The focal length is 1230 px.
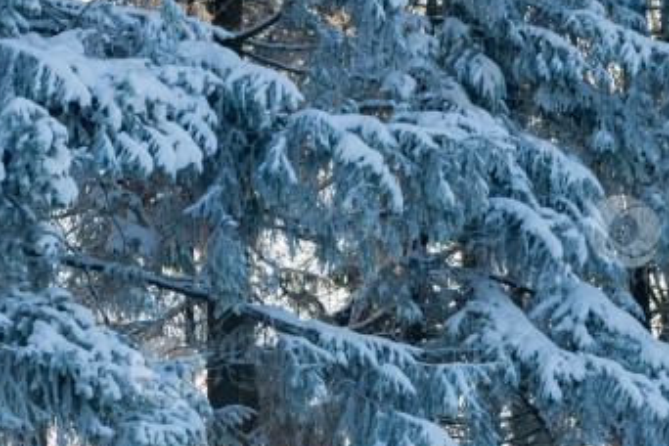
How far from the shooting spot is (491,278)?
1078cm

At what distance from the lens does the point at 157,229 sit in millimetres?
9908

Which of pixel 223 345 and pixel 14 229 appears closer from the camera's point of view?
pixel 14 229

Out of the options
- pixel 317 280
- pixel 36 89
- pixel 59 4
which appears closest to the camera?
pixel 36 89

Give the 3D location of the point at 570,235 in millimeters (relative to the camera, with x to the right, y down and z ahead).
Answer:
(1871, 104, 9891)

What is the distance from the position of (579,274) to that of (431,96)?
2.10 metres

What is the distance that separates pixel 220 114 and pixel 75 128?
51.2 inches

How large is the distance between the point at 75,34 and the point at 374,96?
117 inches

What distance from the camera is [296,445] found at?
1220 cm

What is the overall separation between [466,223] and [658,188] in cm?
286

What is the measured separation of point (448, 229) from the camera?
9056mm

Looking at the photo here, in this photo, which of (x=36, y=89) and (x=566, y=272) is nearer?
(x=36, y=89)

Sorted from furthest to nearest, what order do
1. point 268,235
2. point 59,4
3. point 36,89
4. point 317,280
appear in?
point 317,280 → point 268,235 → point 59,4 → point 36,89

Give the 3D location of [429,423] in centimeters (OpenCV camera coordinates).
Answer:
(68, 145, 890)

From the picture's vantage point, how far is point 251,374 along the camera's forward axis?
10318 mm

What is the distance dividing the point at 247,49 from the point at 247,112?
2084mm

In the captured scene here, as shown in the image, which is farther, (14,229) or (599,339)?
(599,339)

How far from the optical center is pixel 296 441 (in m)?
12.1

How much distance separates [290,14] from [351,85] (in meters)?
0.86

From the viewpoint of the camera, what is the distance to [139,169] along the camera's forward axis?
7.23 metres

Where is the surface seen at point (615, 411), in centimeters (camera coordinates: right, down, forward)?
(216, 146, 957)

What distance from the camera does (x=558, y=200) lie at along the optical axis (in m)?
10.2

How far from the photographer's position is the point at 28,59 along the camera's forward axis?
293 inches
